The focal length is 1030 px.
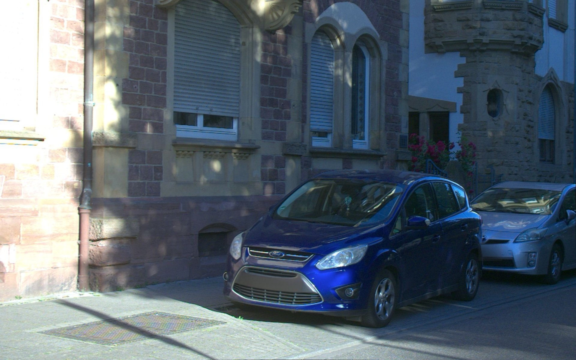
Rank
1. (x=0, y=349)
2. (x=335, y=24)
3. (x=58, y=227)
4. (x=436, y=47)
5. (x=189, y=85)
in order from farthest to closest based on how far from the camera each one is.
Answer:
(x=436, y=47) > (x=335, y=24) > (x=189, y=85) > (x=58, y=227) > (x=0, y=349)

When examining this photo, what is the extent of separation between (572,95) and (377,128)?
1053 cm

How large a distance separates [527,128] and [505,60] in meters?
1.72

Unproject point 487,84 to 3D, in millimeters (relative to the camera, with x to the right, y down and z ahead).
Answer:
(4729, -2149, 24166)

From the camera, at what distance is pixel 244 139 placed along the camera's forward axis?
14830mm

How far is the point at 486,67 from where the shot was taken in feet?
79.3

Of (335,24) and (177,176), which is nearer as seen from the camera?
(177,176)

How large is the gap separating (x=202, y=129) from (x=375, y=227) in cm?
363

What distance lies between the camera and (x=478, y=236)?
12996 mm

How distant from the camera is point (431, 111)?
81.7 ft

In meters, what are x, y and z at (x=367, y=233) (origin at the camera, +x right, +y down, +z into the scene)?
(0.86, 0.61, 10.90)

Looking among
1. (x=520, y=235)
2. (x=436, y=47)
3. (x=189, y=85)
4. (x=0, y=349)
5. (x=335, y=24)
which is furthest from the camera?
(x=436, y=47)

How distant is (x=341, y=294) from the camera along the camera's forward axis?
10191 mm

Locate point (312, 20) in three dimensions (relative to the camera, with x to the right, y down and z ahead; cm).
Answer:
(42, -245, 1631)

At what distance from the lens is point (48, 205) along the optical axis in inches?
461

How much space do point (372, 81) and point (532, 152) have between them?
7545 millimetres

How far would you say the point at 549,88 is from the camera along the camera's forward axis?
2584cm

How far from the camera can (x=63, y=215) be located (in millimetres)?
11851

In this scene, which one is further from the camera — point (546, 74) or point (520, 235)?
point (546, 74)

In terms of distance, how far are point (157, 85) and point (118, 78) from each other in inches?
26.3

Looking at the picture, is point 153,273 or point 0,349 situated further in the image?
point 153,273

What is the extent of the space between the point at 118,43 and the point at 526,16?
555 inches

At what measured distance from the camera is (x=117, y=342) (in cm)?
944
